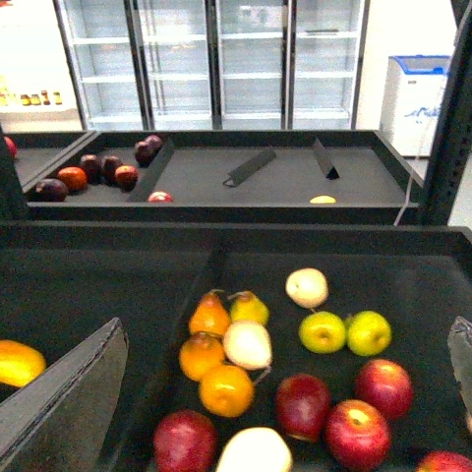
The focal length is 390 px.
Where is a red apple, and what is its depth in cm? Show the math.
Location: (302, 397)
Edge pixels: (291, 435), (311, 376)
Span in pixels = √((311 - 291)² + (435 - 376)²) = 62 px
True span ≈ 8.2 cm
Depth = focal length × true span / span in pixels = 390 × 8.2 / 62 = 51.6 cm
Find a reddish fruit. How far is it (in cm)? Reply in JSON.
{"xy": [383, 383], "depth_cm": 53.8}
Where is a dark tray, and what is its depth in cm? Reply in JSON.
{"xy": [427, 284], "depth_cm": 80.8}
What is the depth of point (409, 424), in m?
0.552
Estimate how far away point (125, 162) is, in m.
1.488
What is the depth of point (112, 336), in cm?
9.0
